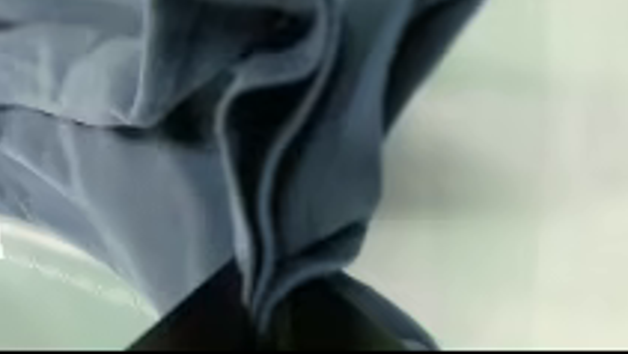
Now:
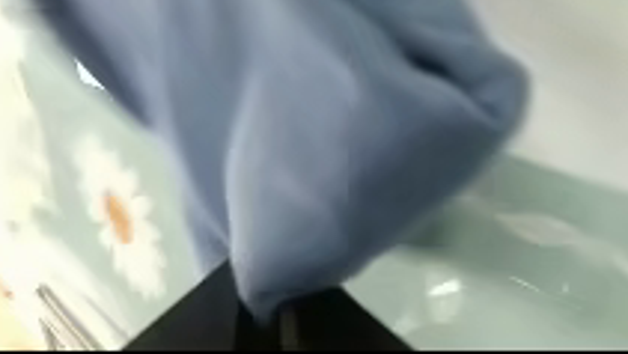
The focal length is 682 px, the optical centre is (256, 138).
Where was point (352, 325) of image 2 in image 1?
on the gripper
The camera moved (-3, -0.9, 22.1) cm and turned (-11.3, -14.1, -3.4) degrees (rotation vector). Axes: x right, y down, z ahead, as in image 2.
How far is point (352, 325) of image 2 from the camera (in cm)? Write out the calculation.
In image 1: it moves with the camera, so can't triangulate
Estimated depth: about 14.1 cm
